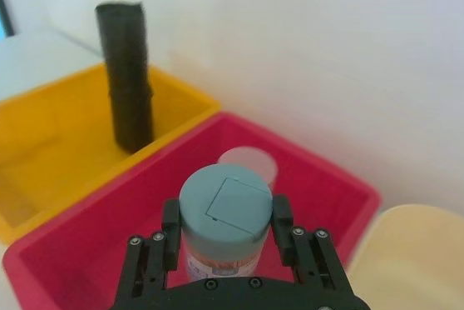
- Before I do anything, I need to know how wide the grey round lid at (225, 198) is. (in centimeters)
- 4.4 cm
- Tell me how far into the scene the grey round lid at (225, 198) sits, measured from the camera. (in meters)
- 0.166 m
